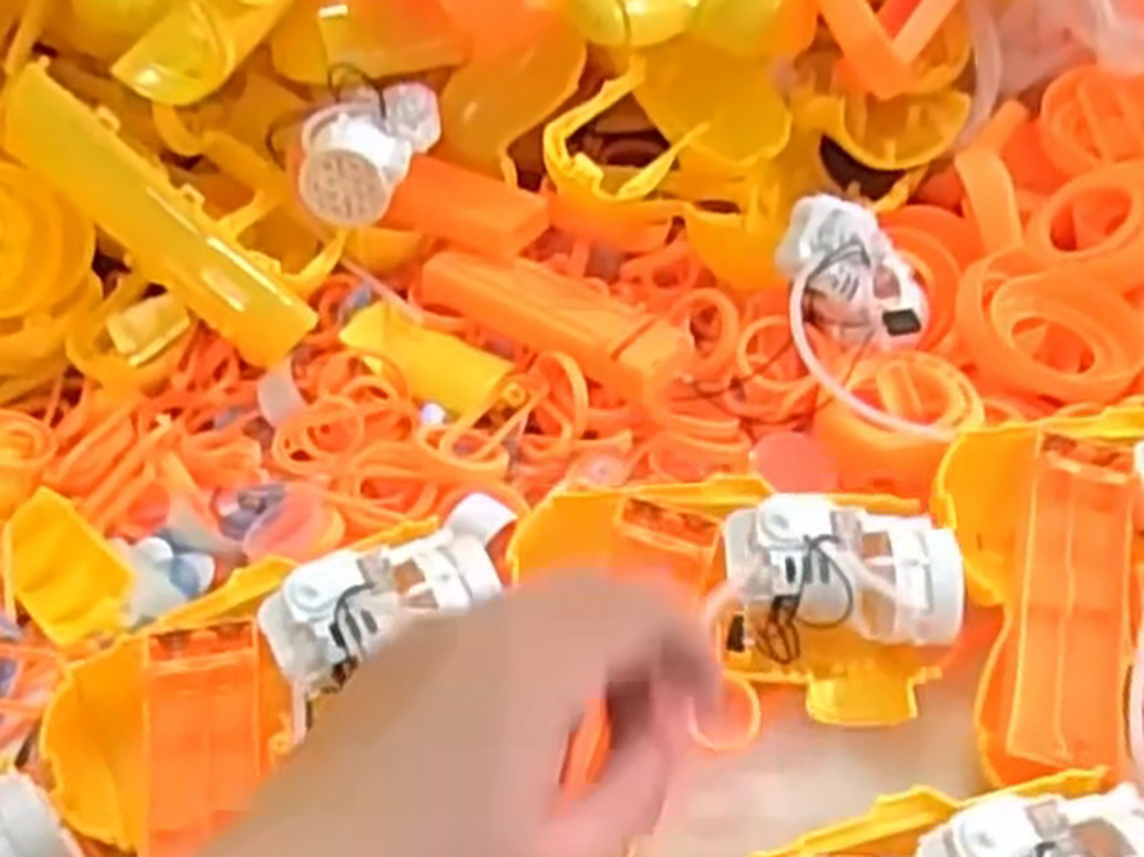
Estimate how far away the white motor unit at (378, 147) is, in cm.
47.7
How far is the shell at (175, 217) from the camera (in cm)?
43.2
